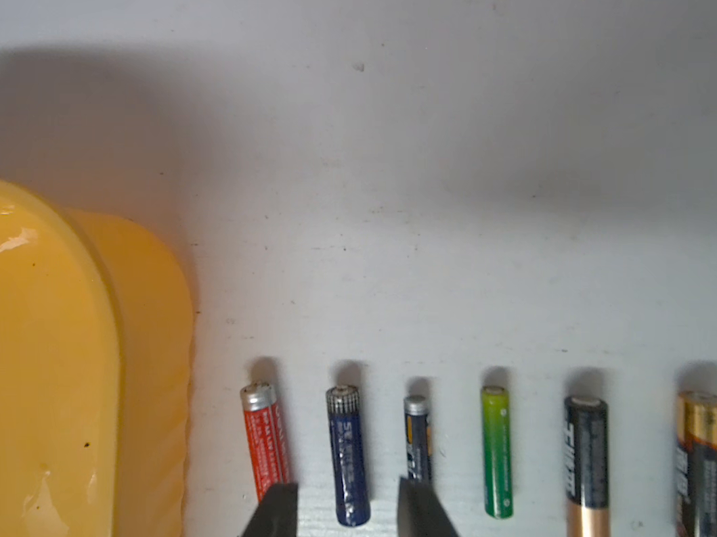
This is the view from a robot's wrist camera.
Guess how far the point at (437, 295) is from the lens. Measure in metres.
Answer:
0.177
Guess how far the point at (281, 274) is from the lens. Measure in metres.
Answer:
0.185
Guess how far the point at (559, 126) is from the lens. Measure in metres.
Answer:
0.166
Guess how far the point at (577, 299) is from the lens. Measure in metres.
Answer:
0.169
